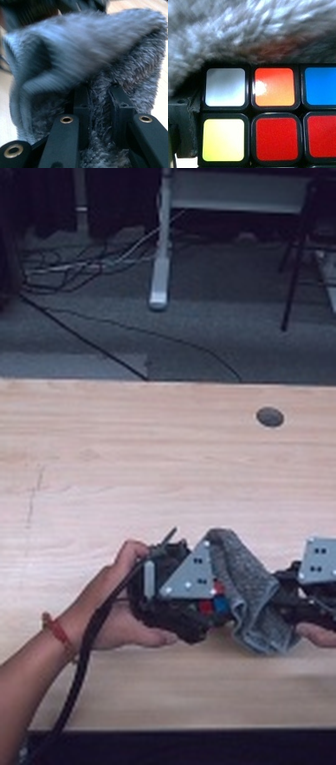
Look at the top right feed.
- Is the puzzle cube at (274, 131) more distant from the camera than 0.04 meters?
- Yes
